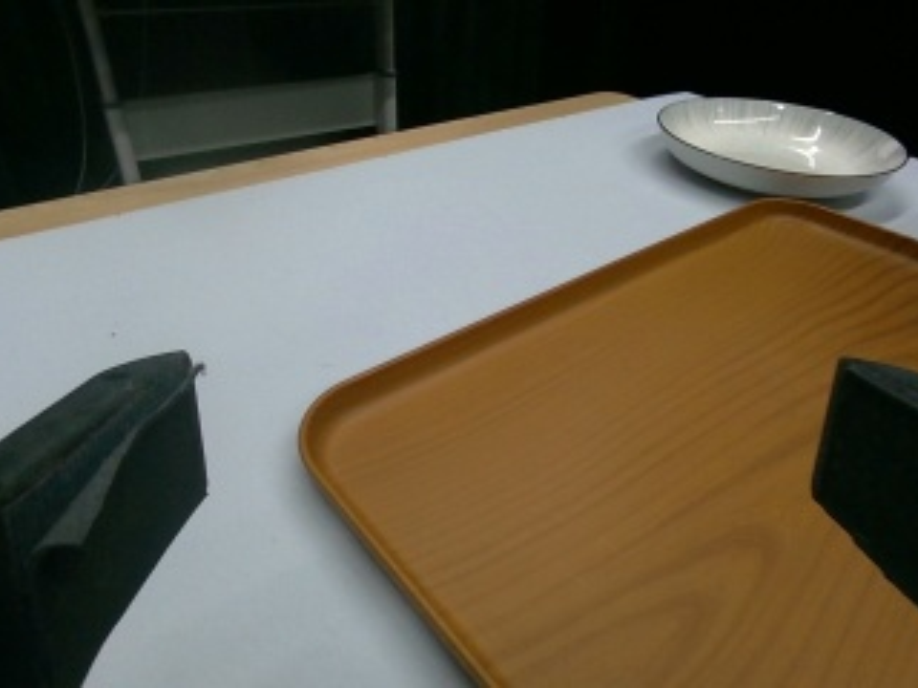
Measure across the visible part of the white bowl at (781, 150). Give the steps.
True size: about 16.8 cm
Edges: (667, 137), (904, 161)
Apparent size = sqrt((904 - 667)^2 + (161 - 137)^2) = 238 px
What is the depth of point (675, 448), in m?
0.243
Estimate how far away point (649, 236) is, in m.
0.396
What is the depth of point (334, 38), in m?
1.662
